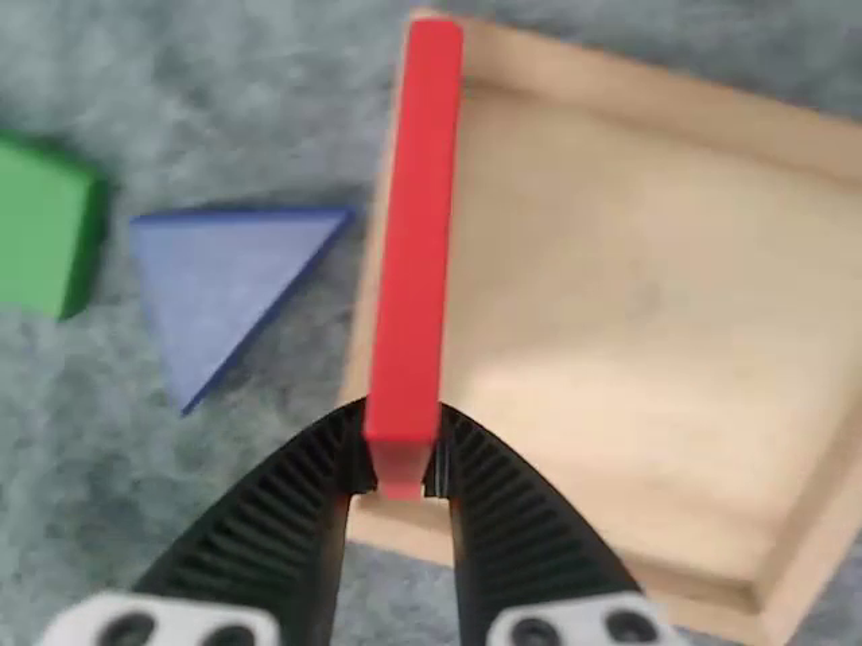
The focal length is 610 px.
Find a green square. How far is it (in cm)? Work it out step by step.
Pixel: (47, 222)
Edges: (54, 147), (54, 316)
Span in pixels = 316 - 147 = 169 px
Real span ≈ 3.9 cm
Distance from the camera = focal length · real span / span in pixels = 610 · 3.9 / 169 = 14.1 cm
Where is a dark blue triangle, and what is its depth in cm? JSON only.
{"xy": [222, 276], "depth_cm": 13.7}
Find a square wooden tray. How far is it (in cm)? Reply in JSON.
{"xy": [633, 310], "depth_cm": 13.6}
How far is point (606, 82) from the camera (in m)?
0.114
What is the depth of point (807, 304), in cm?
13.2
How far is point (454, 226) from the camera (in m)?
0.134
